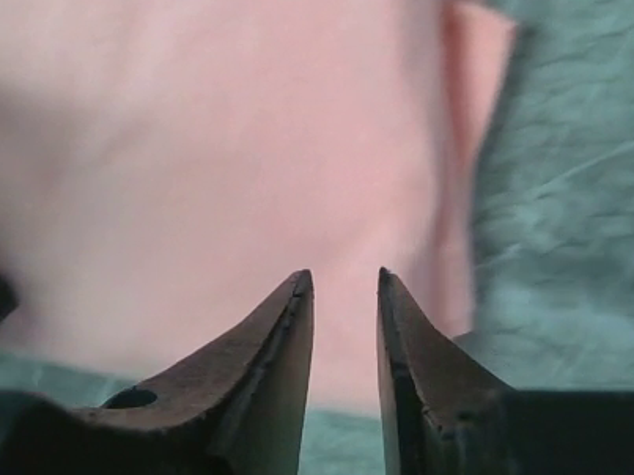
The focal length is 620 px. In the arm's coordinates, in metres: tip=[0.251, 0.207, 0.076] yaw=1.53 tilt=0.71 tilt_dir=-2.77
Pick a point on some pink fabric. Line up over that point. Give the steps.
Pink fabric: pixel (175, 73)
Where the gripper would land: (400, 237)
Gap right in the image ≈ -0.076 m
Gap up in the image ≈ 0.050 m
Image right, in the arm's axes = (cos(yaw), sin(yaw)) = (cos(1.53), sin(1.53)) = (0.041, 0.999)
Image up, in the arm's axes = (-sin(yaw), cos(yaw)) = (-0.999, 0.041)
Move = gap right × image right + gap up × image up = -0.076 × (0.041, 0.999) + 0.050 × (-0.999, 0.041) = (-0.053, -0.074) m
New position = tip + move = (0.251, 0.207) + (-0.053, -0.074) = (0.198, 0.133) m
Distance to move = √((-0.053)² + (-0.074)²) = 0.091 m
Lined up to begin with (within 0.02 m)? 0.091 ≥ 0.02, so no
